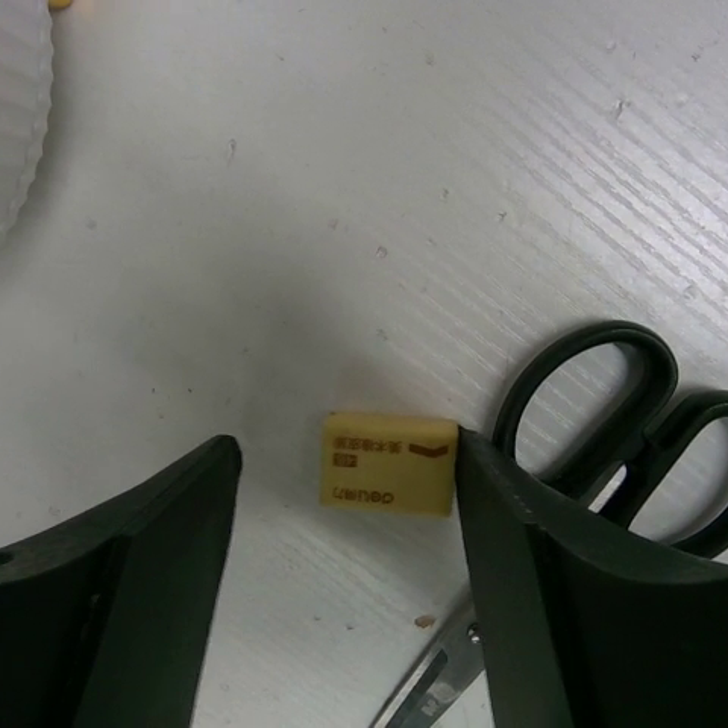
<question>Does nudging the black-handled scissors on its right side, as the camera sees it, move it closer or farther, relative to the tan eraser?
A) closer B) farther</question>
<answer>A</answer>
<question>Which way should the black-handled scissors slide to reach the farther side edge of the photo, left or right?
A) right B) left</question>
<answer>B</answer>
